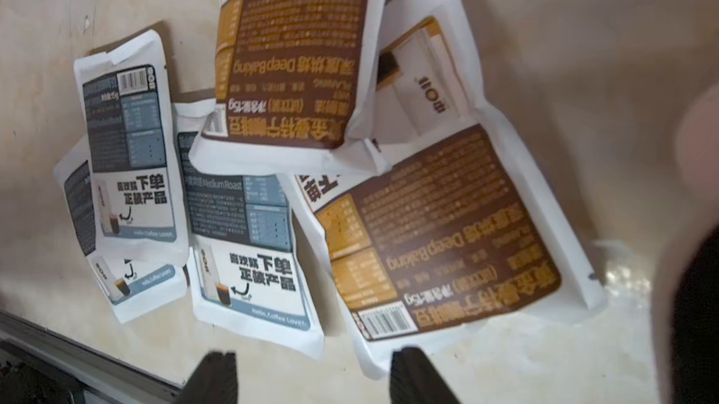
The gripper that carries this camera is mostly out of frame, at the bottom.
How far in front of the end effector tip, along its axis, is the brown-labelled white pouch near (x=447, y=233)?
A. 0.02m
B. 0.05m
Answer: B. 0.05m
Give the lateral move that would center the gripper on the grey-labelled white pouches near (x=130, y=131).
A. 0.11m right
B. 0.11m left
Answer: B. 0.11m left
Are the gripper and the brown-labelled white pouch near (x=447, y=233) aligned to within 0.031m?
A. Yes
B. No
Answer: B. No
What's the distance from my viewpoint to the grey-labelled white pouches near (x=130, y=131)?
A. 0.16m
B. 0.07m
C. 0.24m
D. 0.10m
Answer: C. 0.24m
